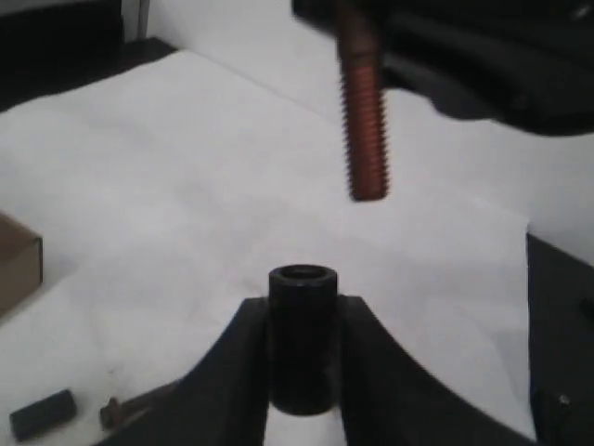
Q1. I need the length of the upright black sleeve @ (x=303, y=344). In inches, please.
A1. 1.4in

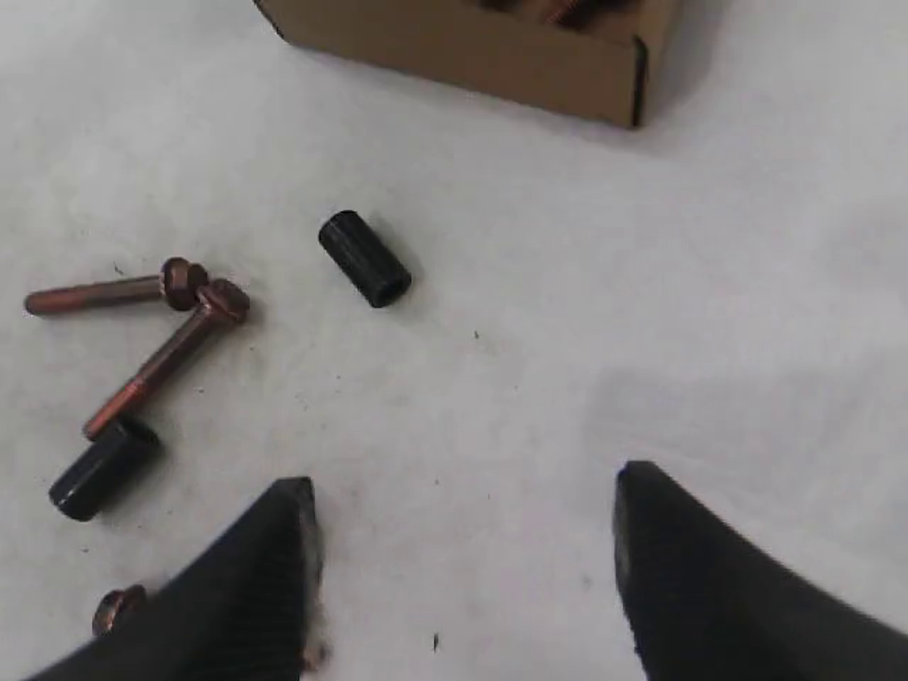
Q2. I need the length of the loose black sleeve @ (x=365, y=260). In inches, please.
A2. 1.5in

